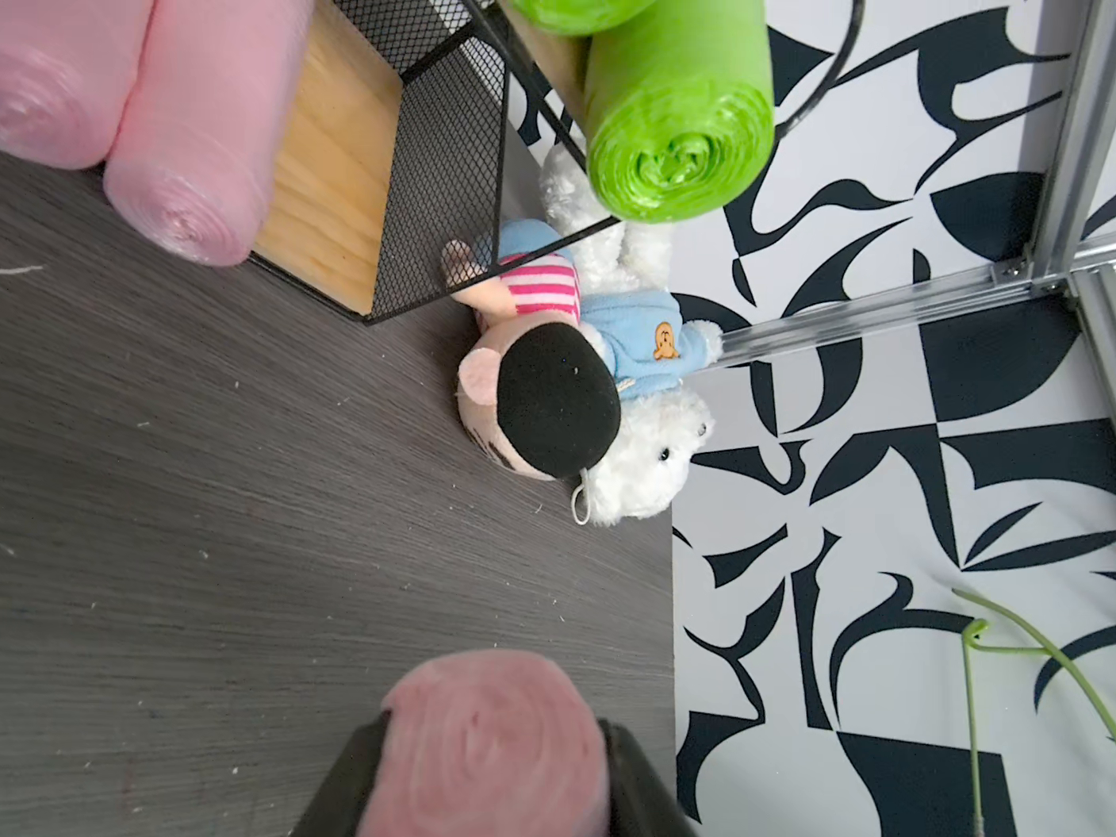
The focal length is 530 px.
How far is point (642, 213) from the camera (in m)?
0.17
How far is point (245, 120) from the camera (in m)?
0.19
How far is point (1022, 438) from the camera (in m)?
0.56
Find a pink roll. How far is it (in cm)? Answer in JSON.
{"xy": [481, 831], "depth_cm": 6.7}
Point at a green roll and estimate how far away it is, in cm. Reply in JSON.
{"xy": [677, 74], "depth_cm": 13.1}
